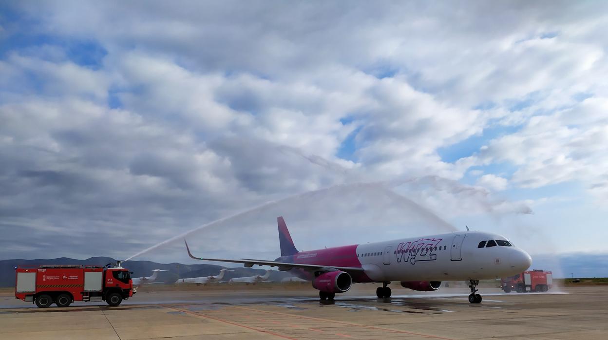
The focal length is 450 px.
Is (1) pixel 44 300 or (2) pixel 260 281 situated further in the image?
(2) pixel 260 281

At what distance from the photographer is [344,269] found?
33.9 metres

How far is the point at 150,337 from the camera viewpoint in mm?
12367

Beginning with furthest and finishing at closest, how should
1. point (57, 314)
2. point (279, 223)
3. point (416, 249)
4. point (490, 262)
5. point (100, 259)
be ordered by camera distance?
point (279, 223)
point (100, 259)
point (416, 249)
point (490, 262)
point (57, 314)

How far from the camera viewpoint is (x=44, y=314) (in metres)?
21.2

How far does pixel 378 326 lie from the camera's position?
1470cm

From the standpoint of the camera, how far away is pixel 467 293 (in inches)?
1730

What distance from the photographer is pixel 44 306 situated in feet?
85.9

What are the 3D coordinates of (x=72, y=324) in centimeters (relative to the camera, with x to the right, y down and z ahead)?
(-825, 552, 1623)

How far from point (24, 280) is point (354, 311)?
18.6m

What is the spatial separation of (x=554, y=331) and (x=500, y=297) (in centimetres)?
2336

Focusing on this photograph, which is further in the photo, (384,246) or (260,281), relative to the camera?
(260,281)

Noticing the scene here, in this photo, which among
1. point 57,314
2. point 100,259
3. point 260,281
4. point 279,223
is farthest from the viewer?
point 260,281

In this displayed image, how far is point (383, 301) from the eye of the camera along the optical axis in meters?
30.0

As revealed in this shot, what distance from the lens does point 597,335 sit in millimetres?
12156

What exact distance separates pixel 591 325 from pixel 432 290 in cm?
1921

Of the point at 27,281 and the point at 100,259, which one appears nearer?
the point at 27,281

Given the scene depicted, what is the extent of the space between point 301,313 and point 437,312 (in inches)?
237

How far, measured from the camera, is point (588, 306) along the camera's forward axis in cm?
2330

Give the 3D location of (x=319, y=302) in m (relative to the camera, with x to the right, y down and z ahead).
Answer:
(1.01, 8.68, 29.84)

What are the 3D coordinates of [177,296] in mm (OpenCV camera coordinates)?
(-11528, 11528, 41312)

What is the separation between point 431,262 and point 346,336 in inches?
669

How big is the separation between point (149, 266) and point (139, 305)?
1863cm
